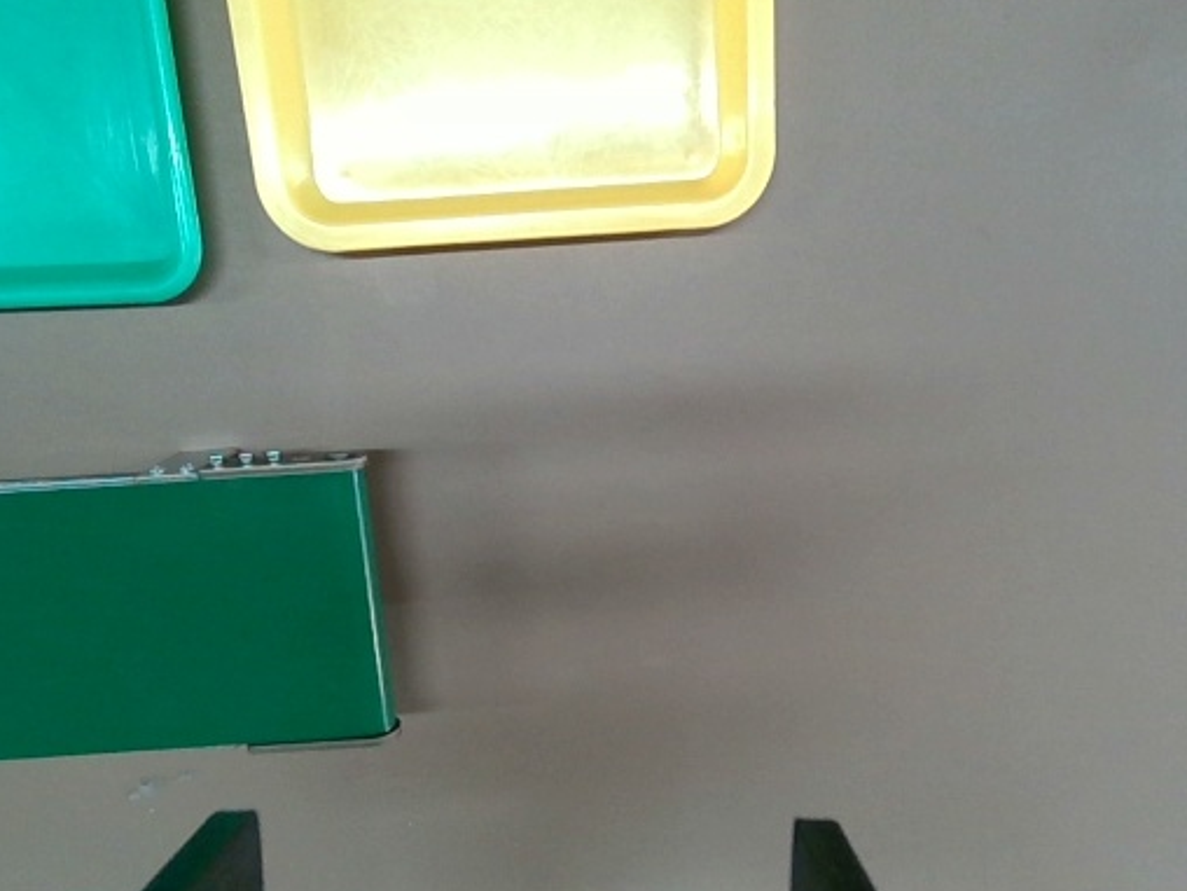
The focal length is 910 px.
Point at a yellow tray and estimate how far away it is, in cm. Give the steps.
Pixel: (445, 97)
Edge pixels: (244, 99), (772, 99)
Span in pixels = 772 - 244 = 528 px
Physical span ≈ 26.4 cm
Depth = focal length * physical span / span in pixels = 910 * 26.4 / 528 = 45.5 cm
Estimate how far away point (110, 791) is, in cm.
57.7
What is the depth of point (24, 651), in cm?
47.4
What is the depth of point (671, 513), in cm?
54.1
